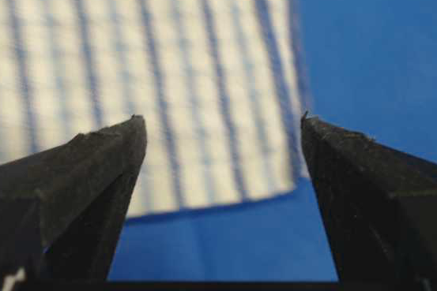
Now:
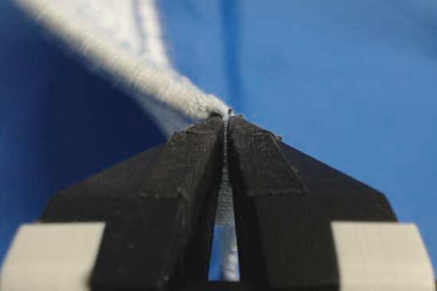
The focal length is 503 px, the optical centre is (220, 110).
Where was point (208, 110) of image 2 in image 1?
moved
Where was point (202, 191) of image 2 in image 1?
on the gripper
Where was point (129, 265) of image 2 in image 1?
on the gripper
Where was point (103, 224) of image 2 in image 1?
on the gripper
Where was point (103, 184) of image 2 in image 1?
on the gripper
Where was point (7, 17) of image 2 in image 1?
out of view
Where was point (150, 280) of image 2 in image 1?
on the gripper
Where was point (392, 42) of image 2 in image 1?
out of view
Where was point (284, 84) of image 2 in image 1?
out of view
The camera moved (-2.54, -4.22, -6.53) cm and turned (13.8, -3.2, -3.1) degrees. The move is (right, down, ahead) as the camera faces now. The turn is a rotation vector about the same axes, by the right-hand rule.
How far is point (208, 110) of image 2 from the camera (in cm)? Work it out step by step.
Match in image 1: it moved, so can't triangulate
Depth by eye ≈ 15.7 cm
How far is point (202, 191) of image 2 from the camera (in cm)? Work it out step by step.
Match in image 1: it moves with the camera, so can't triangulate
Depth by eye ≈ 10.9 cm
